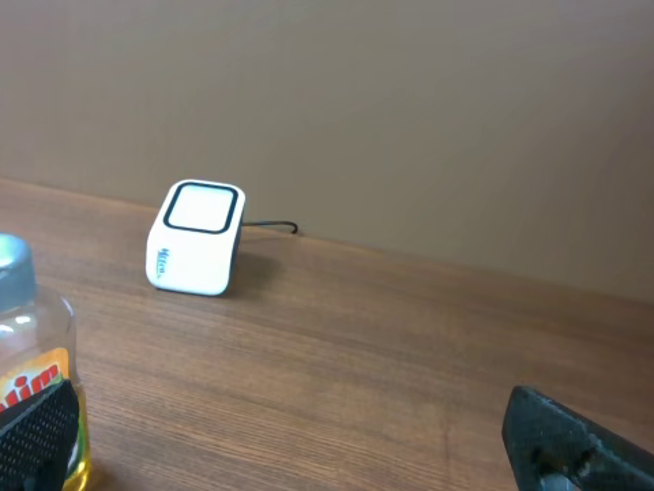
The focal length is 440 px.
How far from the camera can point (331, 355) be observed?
41.0cm

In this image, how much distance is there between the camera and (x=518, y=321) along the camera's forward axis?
0.523 metres

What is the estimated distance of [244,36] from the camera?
21.43 inches

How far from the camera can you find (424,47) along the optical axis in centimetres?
52.5

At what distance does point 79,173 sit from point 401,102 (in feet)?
1.608

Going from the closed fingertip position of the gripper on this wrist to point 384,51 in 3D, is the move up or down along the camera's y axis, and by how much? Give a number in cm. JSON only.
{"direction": "up", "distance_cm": 26.6}

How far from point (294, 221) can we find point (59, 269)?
1.018 feet

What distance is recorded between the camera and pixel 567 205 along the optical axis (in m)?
0.581

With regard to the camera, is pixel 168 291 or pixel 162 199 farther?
pixel 162 199

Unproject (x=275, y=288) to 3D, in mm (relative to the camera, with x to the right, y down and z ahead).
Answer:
(-59, 49, 503)

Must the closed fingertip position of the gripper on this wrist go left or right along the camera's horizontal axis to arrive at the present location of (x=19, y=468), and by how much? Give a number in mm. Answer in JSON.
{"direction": "left", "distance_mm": 45}

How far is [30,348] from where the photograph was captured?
0.633 ft

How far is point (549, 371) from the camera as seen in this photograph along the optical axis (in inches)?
17.44

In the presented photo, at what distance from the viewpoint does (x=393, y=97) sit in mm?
553

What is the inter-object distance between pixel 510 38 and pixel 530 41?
22 mm

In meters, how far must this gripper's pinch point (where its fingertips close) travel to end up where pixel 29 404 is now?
0.050

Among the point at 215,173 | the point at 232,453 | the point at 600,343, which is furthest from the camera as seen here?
the point at 215,173

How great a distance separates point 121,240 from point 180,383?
0.274 meters

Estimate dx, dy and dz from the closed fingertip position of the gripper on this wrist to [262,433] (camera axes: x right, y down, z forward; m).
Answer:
(-0.039, 0.101, 0.223)

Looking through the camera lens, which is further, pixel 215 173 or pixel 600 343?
pixel 215 173

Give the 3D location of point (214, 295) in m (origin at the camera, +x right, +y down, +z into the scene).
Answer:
(-0.121, 0.053, 0.467)

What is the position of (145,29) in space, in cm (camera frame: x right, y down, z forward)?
(-23.7, -28.2, 55.5)

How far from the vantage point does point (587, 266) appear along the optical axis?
61.1 centimetres

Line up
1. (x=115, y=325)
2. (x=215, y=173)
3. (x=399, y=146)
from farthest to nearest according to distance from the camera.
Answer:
(x=215, y=173), (x=399, y=146), (x=115, y=325)

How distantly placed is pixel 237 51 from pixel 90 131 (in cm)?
25.8

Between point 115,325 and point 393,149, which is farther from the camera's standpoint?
point 393,149

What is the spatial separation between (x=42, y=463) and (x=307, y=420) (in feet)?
0.906
